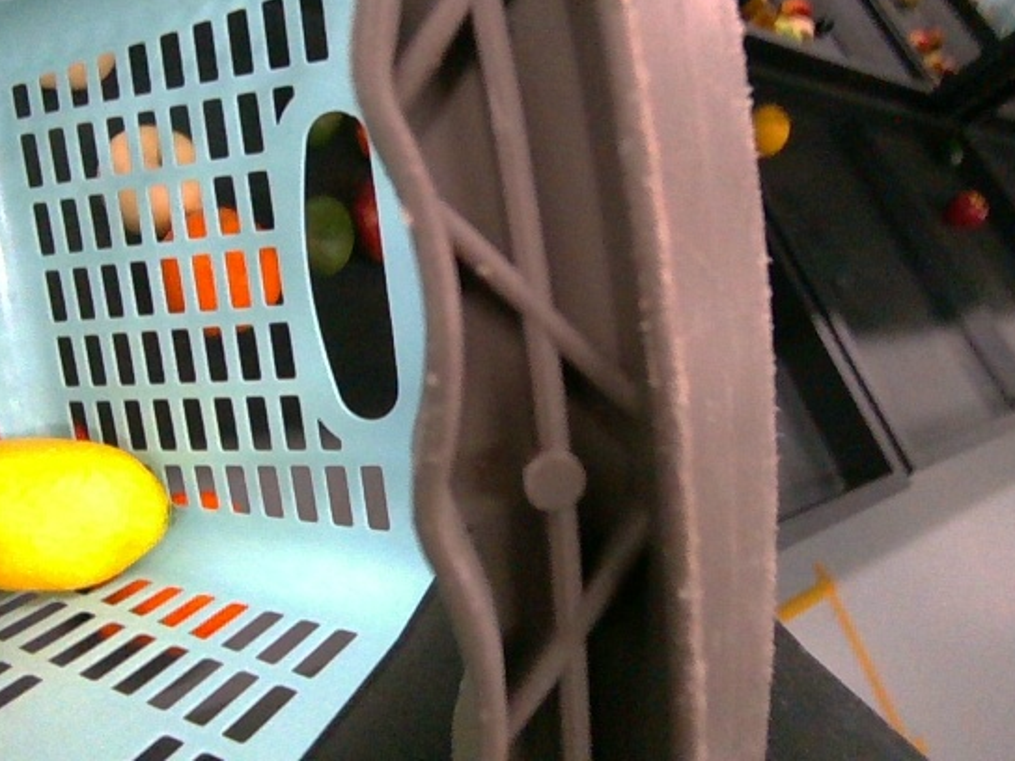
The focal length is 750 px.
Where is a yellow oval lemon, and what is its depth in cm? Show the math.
Location: (43, 513)
Endpoints: (45, 437), (45, 592)
Apparent span = 592 - 437 = 155 px
Real span ≈ 5.5 cm
Distance from the camera = focal length × real span / apparent span = 750 × 5.5 / 155 = 26.6 cm
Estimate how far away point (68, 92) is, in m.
0.275
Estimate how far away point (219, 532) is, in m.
0.291
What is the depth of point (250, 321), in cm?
27.1
